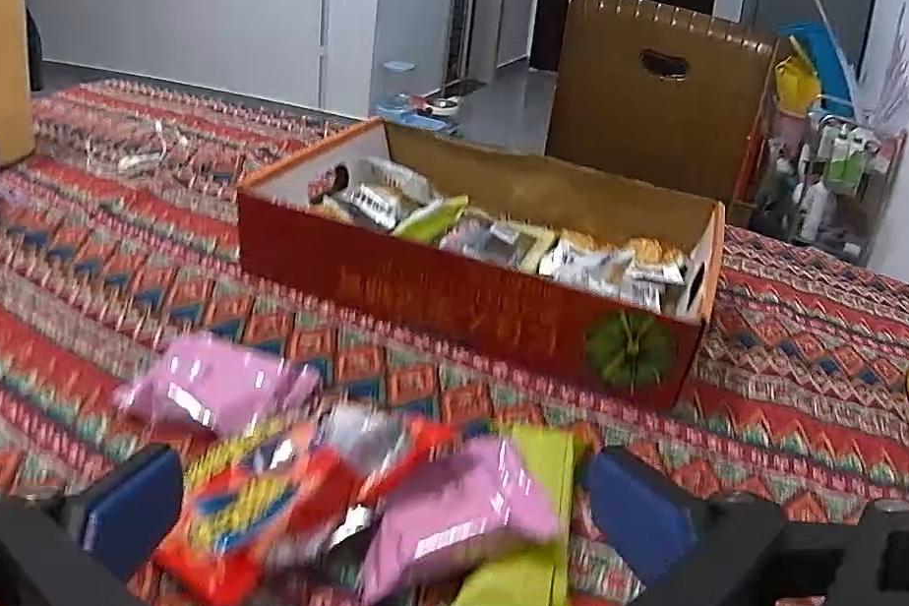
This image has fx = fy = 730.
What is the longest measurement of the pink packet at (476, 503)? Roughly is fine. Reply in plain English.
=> About 3 in, I think.
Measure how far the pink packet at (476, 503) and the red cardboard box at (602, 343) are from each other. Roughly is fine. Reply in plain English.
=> That's roughly 6 in.
